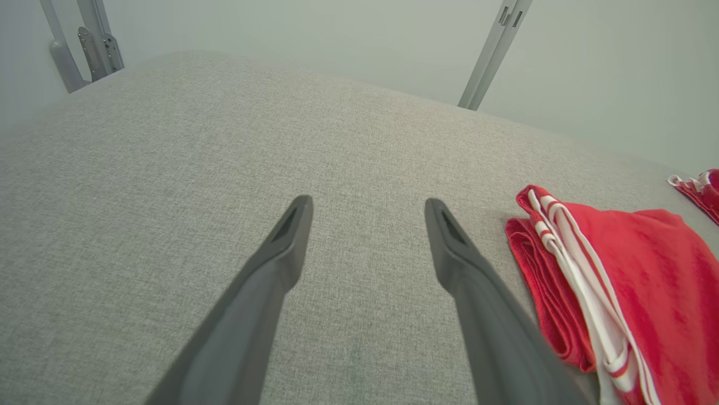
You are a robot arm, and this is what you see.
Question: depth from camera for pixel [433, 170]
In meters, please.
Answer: 0.280 m

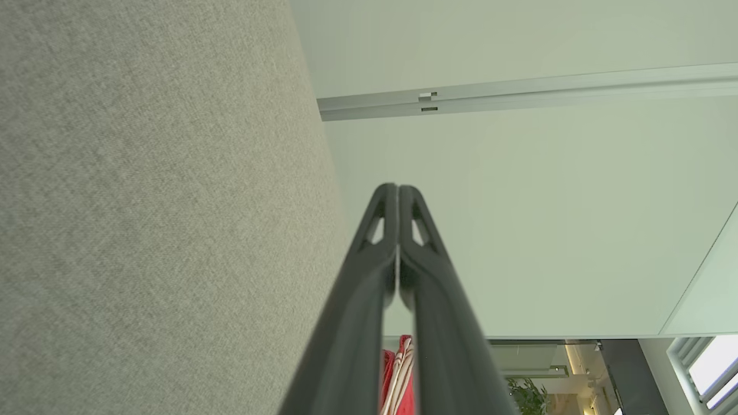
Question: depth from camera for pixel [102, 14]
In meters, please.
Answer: 0.143 m

